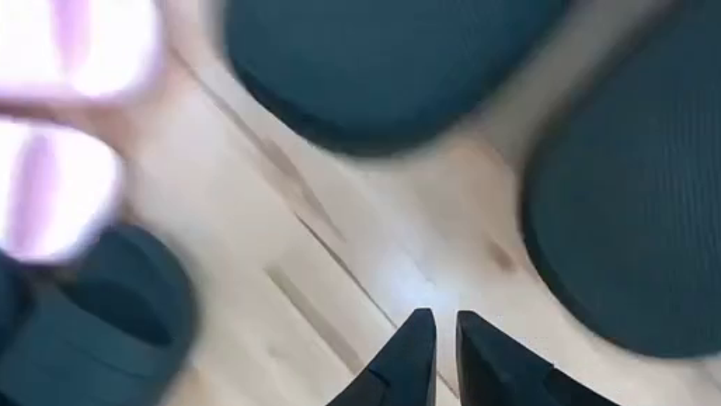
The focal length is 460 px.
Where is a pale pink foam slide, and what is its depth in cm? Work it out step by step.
Pixel: (44, 173)
Edge pixels: (30, 263), (47, 124)
Apparent size = √((47 - 30)² + (263 - 124)²) = 140 px
Real size ≈ 9.9 cm
Distance from the camera = focal length · real size / apparent size = 460 · 9.9 / 140 = 32.5 cm
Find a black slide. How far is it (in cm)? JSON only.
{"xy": [692, 201], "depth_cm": 26.0}
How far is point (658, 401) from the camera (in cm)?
28.6
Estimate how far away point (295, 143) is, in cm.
31.2
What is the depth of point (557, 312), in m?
0.29
